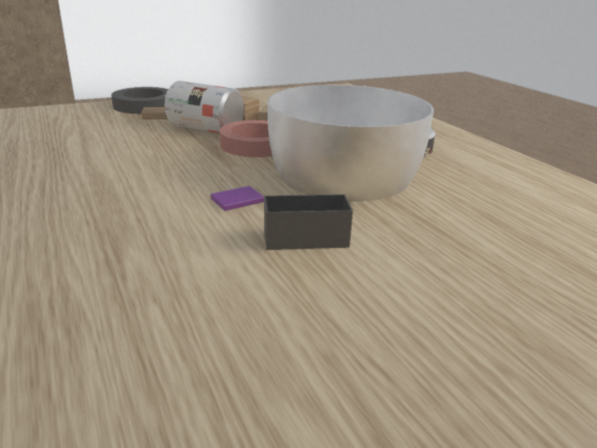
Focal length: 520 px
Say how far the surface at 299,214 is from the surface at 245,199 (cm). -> 12.2
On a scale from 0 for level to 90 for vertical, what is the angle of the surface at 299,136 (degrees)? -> 88
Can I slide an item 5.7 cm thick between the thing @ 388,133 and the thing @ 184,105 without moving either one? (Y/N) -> Y
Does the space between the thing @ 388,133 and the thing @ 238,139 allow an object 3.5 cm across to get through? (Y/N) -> N
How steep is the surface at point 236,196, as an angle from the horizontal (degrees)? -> 0
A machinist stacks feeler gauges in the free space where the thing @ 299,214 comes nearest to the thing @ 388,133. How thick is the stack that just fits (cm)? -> 6.0
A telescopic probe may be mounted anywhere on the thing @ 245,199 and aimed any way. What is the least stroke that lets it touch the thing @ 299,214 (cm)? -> 6.3
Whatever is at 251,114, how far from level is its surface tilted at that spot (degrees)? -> 90
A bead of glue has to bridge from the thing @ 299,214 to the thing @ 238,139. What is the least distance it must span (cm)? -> 22.8
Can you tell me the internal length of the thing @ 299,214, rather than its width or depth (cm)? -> 8.2
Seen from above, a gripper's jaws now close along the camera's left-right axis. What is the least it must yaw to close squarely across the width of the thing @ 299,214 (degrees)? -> 83
